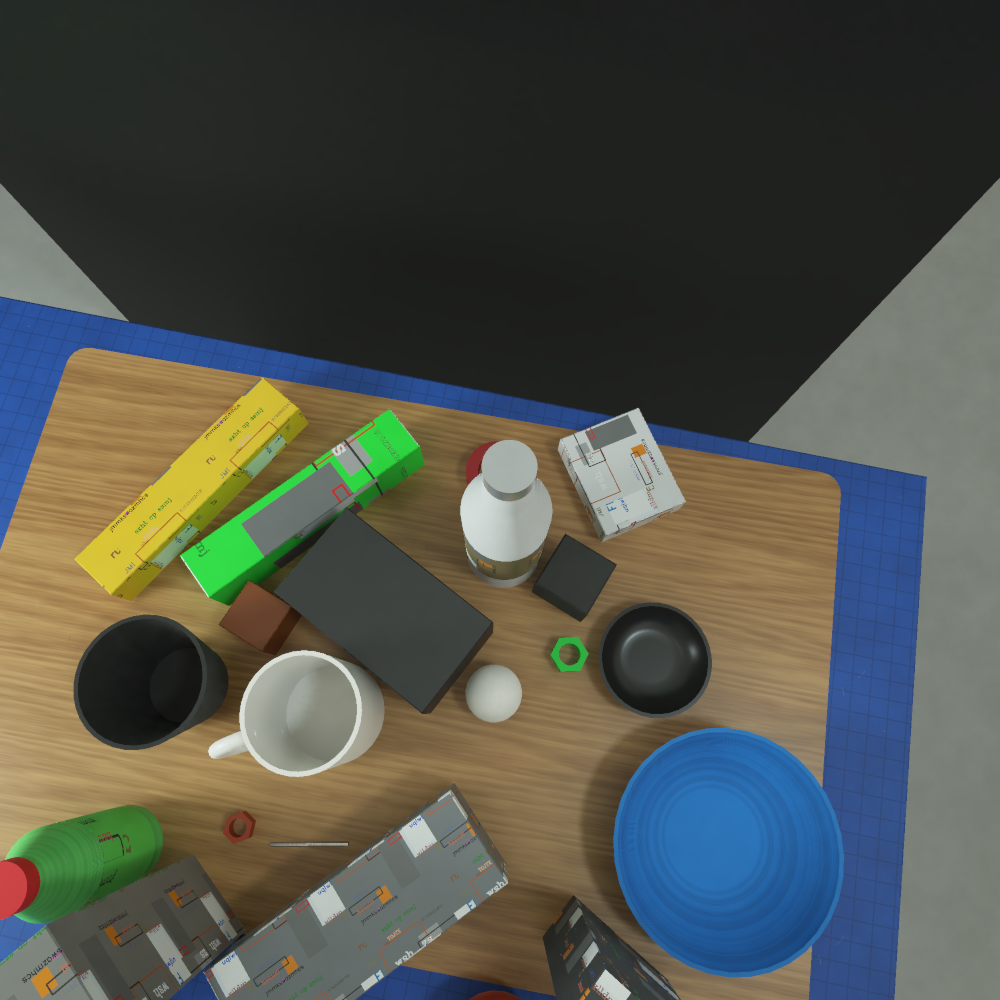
The point at (722,768) sits 58.5 centimeters from the camera.
In this image, the depth of the ball at pixel (493,693) is roughly 56.6 centimeters.
From the lens, the point at (620,554) is about 63.8 centimeters away.
Along the optical axis, the point at (380,522) is offset behind the box at pixel (368,911) by 13.9 centimeters.
